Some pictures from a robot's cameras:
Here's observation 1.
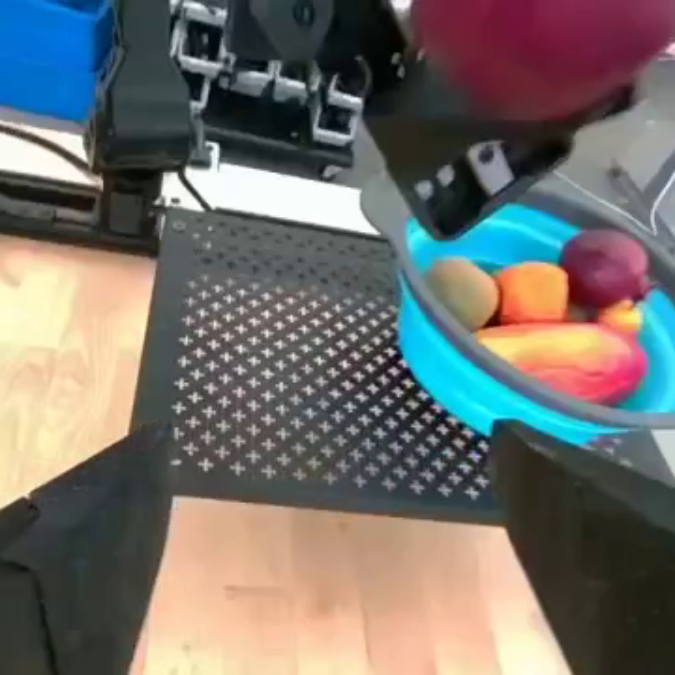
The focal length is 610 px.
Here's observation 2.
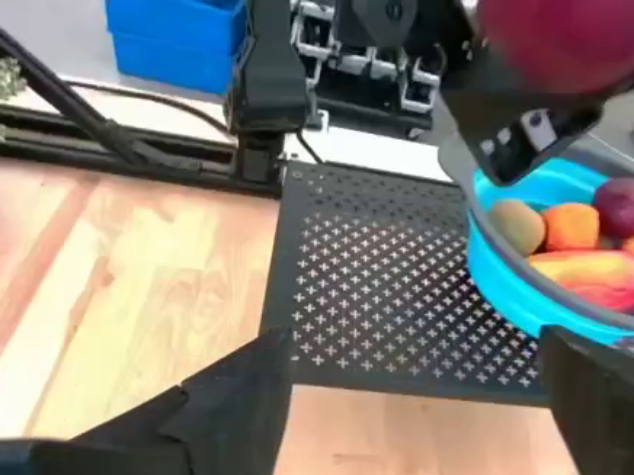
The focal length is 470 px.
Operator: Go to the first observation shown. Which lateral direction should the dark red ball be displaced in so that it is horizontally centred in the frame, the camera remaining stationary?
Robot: left
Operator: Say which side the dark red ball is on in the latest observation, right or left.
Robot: right
